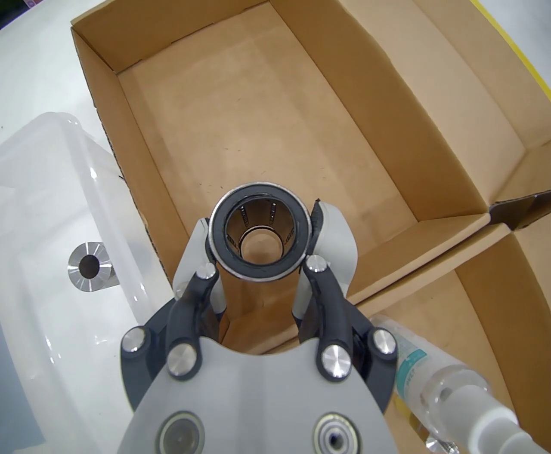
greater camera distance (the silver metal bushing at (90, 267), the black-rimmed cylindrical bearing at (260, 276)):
The silver metal bushing
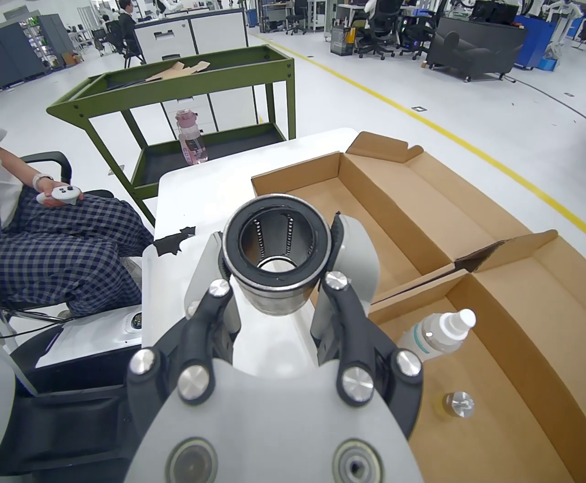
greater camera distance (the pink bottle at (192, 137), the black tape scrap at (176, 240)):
The pink bottle
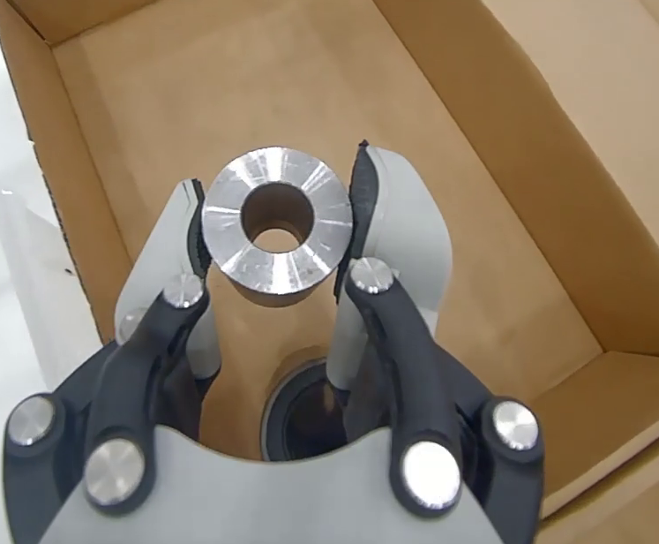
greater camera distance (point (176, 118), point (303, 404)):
Point (176, 118)
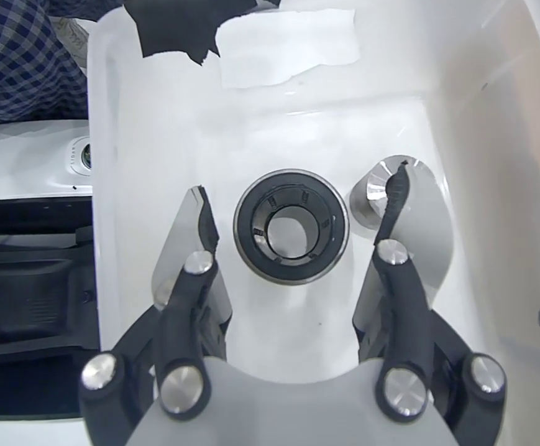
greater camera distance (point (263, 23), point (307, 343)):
Point (307, 343)
